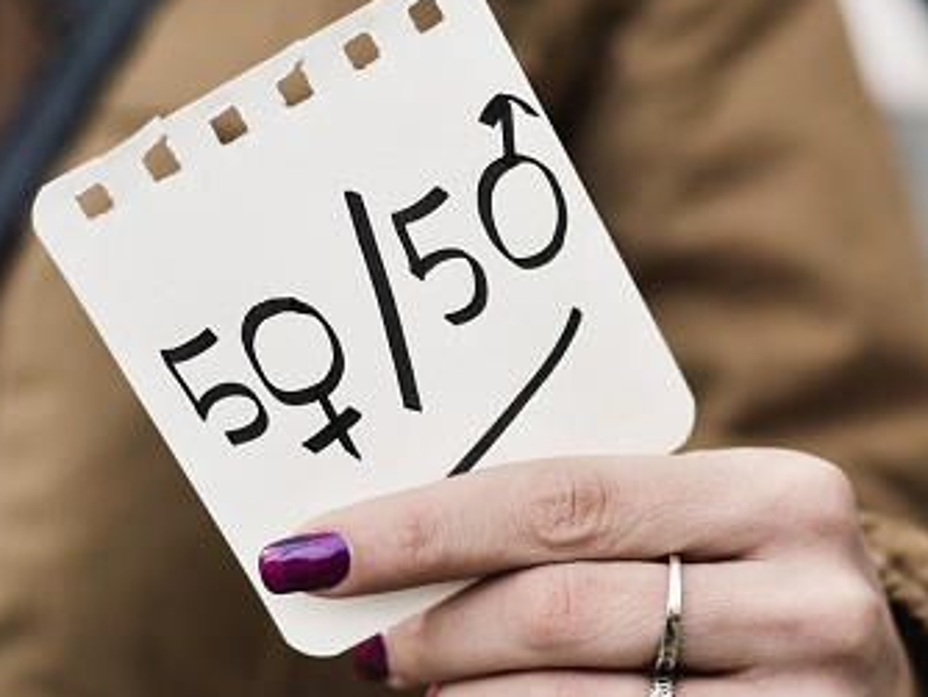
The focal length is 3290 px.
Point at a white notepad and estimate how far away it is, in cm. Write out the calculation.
Location: (362, 284)
Edges: (34, 201), (679, 373)
Apparent size = √((679 − 34)² + (373 − 201)²) = 668 px
Actual size ≈ 10.4 cm
Depth = focal length × actual size / apparent size = 3290 × 10.4 / 668 = 51.2 cm
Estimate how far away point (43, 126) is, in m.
0.620
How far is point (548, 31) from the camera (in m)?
0.634
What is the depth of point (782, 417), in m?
0.629
